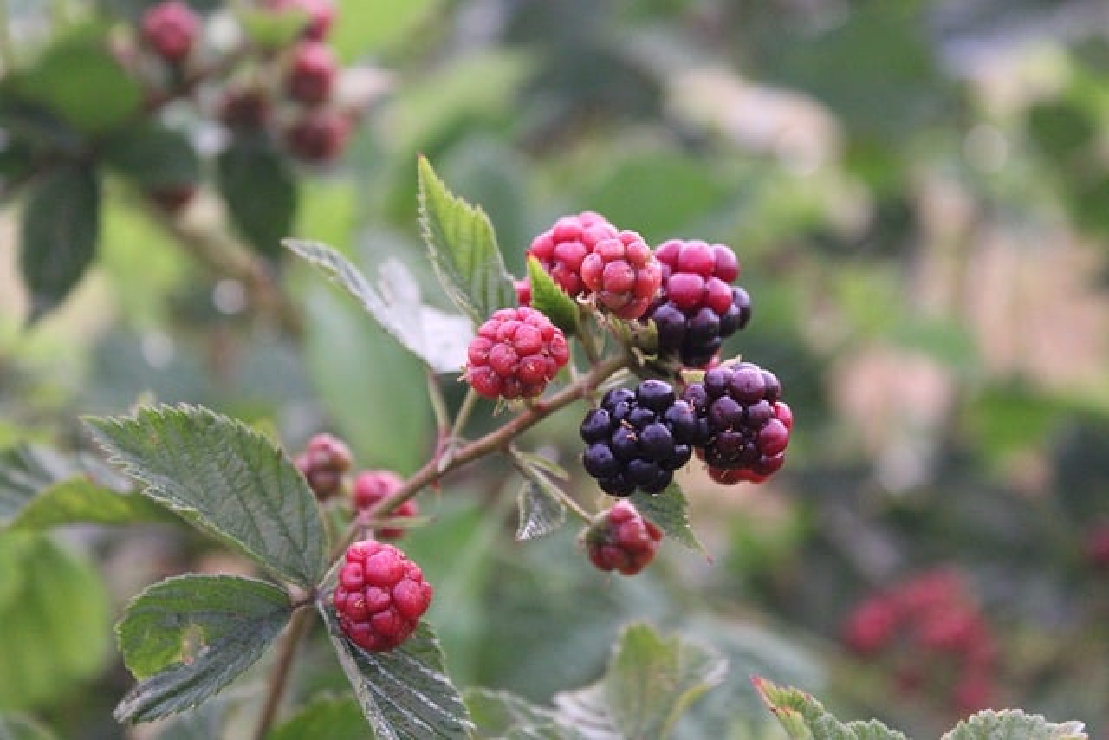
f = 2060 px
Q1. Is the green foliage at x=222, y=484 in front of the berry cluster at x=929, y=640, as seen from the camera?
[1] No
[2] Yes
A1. [2]

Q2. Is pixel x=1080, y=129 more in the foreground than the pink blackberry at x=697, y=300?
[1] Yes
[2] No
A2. [2]

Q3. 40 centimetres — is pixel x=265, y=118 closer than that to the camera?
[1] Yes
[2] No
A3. [2]

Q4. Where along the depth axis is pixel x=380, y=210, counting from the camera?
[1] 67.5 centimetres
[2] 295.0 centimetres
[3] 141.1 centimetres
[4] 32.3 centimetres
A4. [1]

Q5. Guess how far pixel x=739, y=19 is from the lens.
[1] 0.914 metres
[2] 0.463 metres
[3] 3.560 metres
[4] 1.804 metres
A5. [1]

